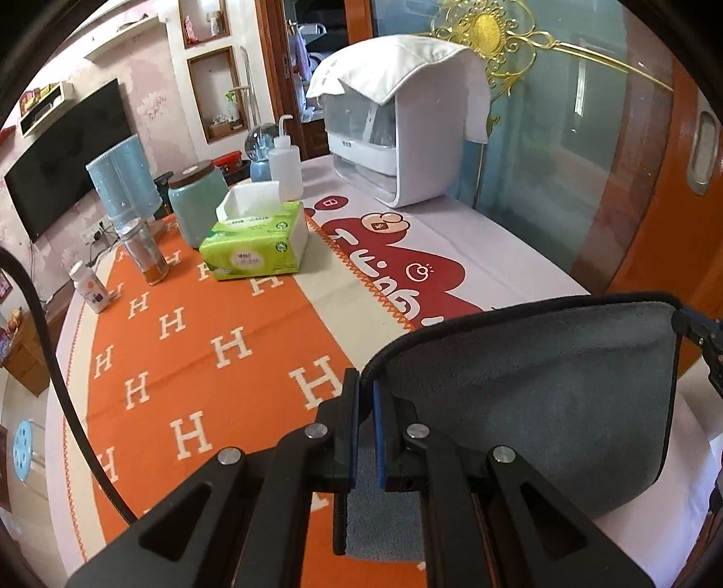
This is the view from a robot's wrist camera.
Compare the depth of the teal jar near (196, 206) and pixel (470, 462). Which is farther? The teal jar near (196, 206)
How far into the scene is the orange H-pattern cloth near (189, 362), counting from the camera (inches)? 10.9 inches
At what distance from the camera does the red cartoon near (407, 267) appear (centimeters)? 35.6 centimeters
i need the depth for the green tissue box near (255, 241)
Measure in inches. 12.6 inches
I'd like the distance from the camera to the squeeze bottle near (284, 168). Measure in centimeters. 47.0 centimeters
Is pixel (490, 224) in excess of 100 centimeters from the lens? No
